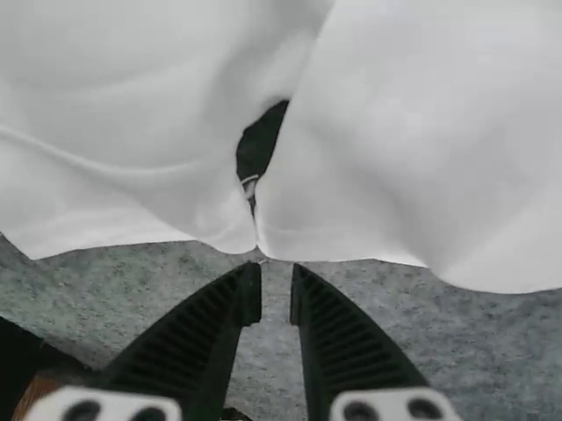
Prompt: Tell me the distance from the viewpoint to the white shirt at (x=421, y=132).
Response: About 11.1 cm.

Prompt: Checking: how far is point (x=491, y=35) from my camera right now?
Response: 9.5 cm.

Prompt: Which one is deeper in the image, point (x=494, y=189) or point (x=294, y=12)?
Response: Probably point (x=494, y=189).

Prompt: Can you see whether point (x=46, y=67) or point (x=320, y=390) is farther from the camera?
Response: Point (x=46, y=67) sits farther back.

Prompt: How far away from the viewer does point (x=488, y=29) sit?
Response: The depth is 9.4 cm.

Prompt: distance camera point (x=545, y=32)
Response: 9.3 cm, roughly.

